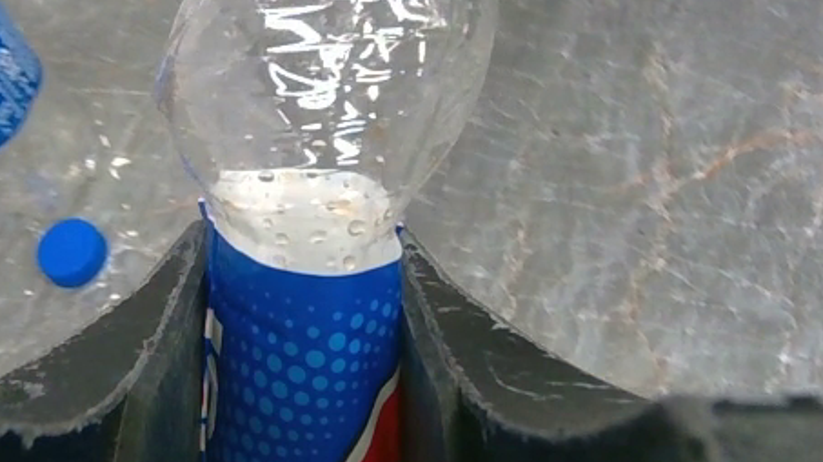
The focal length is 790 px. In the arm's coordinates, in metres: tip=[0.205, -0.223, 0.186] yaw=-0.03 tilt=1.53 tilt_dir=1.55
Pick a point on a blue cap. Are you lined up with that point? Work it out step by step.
Blue cap: pixel (71, 244)
Going straight down, the gripper lands at: (302, 240)
Error right in the picture ~ -0.139 m
Error up in the picture ~ 0.102 m
Picture right, in the arm's axes = (cos(yaw), sin(yaw)) = (cos(-0.03), sin(-0.03)) = (1.000, -0.030)
Picture up, in the arm's axes = (-sin(yaw), cos(yaw)) = (0.030, 1.000)
Move = error right * picture right + error up * picture up = -0.139 * (1.000, -0.030) + 0.102 * (0.030, 1.000) = (-0.136, 0.106) m
Goal = tip + move = (0.205, -0.223) + (-0.136, 0.106) = (0.069, -0.117) m
Distance to move = sqrt((-0.136)**2 + 0.106**2) = 0.172 m
Lined up (within 0.02 m)? 0.172 >= 0.02, so no
